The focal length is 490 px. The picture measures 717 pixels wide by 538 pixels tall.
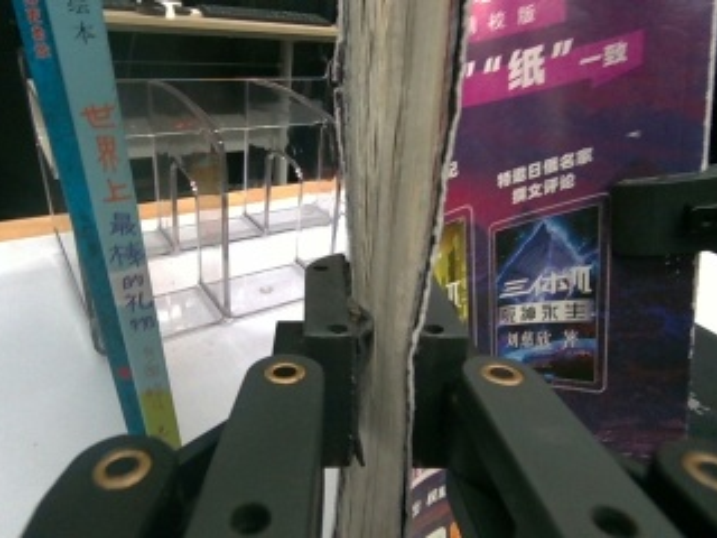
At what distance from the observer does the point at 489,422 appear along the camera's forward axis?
0.213 feet

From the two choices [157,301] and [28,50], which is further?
[157,301]

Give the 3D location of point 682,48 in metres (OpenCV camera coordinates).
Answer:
(0.097, -0.066, 0.154)

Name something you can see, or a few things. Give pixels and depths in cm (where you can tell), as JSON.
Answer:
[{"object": "purple book", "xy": [583, 225], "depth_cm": 16.7}, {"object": "tall colourful book", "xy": [104, 214], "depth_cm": 10.9}, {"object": "clear plastic rack", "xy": [234, 189]}]

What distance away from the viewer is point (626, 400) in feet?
0.587

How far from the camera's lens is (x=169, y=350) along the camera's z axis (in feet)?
0.910

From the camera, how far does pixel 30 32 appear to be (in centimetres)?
12.4

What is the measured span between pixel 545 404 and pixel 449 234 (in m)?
0.097

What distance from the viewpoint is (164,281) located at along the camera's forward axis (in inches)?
13.25

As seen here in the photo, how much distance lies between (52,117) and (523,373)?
139 millimetres

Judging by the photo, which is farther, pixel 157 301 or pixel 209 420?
pixel 157 301

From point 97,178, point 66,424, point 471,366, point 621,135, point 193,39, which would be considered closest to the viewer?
point 471,366

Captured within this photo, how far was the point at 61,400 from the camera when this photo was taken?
23.7 centimetres

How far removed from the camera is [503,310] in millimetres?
171

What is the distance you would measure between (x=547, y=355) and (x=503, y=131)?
0.079 meters

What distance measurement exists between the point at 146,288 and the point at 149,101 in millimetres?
260

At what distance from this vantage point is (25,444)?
212 mm

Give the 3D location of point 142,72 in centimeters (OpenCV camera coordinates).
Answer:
(-78.2, -71.0, 169.3)
